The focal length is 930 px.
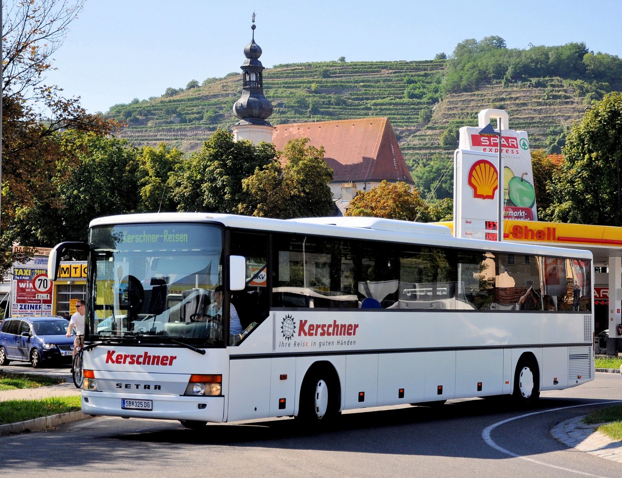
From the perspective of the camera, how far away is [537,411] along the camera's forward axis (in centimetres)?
1697

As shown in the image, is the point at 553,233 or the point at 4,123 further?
the point at 553,233

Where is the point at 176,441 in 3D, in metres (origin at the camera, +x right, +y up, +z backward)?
(-1.68, -2.53, -11.64)

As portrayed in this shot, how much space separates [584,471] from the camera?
32.8ft

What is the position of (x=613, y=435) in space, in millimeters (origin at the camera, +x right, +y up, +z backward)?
(3990, -2581, -12266)

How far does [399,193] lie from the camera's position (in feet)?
217

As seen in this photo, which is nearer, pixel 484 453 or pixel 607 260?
pixel 484 453

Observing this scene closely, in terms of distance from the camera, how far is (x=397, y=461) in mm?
10336

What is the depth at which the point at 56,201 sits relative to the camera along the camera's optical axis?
24750 mm

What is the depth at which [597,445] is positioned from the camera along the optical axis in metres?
11.9

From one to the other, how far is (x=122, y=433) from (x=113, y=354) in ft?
5.71

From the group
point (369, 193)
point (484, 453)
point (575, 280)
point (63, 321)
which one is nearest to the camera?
point (484, 453)

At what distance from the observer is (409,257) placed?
14727mm

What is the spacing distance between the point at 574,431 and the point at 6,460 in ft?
25.7

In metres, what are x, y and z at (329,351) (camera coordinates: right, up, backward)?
(0.26, -1.57, -12.98)

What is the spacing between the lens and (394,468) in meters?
9.80

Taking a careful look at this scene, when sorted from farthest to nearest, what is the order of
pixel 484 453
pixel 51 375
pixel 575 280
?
pixel 51 375 > pixel 575 280 > pixel 484 453

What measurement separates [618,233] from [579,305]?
54.7 ft

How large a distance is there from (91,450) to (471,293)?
779 centimetres

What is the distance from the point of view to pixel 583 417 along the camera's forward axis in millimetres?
15047

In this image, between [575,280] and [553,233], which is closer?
[575,280]

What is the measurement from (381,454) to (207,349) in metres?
2.40

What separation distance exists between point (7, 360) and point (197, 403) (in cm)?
1977
